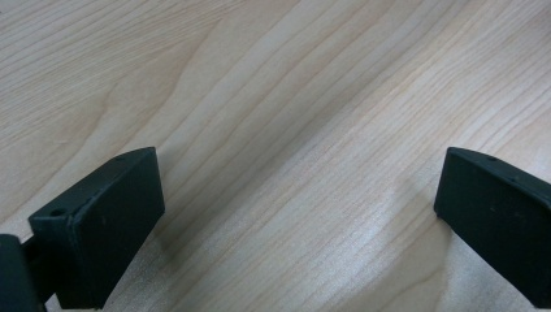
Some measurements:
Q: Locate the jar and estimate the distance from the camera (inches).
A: I don't see the jar anywhere in the frame.
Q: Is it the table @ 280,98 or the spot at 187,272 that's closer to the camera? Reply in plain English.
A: Of the table @ 280,98 and the spot at 187,272, the one in front from the camera's view is the spot at 187,272.
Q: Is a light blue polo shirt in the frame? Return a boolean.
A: false
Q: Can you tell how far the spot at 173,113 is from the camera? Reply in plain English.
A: Relative to the camera, the spot at 173,113 sits at a depth of 4.4 inches.
